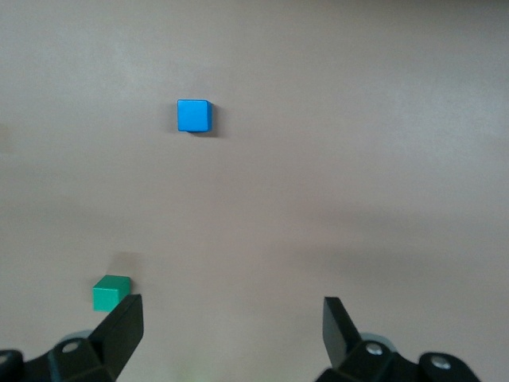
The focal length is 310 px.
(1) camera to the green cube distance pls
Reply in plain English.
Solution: I'd say 565 millimeters.
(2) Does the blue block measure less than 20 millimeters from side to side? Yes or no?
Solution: no
